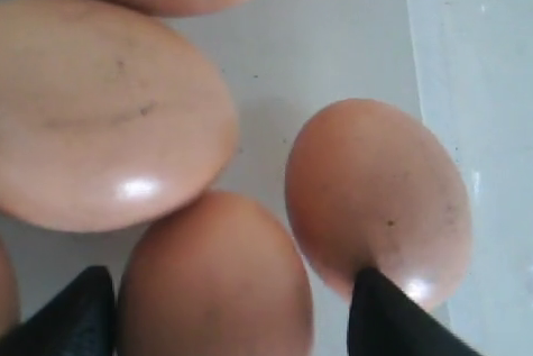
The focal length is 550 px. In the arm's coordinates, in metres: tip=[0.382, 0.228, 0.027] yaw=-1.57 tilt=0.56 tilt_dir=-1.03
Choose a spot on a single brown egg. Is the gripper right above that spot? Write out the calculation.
Single brown egg: at (214, 319)
Spot straight below the gripper: (235, 306)
Offset right in the picture ~ -0.012 m
Offset up in the picture ~ 0.003 m
Picture right, in the arm's axes = (cos(yaw), sin(yaw)) = (cos(-1.57), sin(-1.57)) = (0.001, -1.000)
Picture up, in the arm's axes = (-sin(yaw), cos(yaw)) = (1.000, 0.001)
Move = offset right * picture right + offset up * picture up = -0.012 * (0.001, -1.000) + 0.003 * (1.000, 0.001) = (0.003, 0.012) m
New position = tip + move = (0.382, 0.228) + (0.003, 0.012) = (0.385, 0.240) m
Distance to move = sqrt(0.003**2 + 0.012**2) = 0.012 m
Lined up (within 0.02 m)? 0.012 < 0.02, so yes
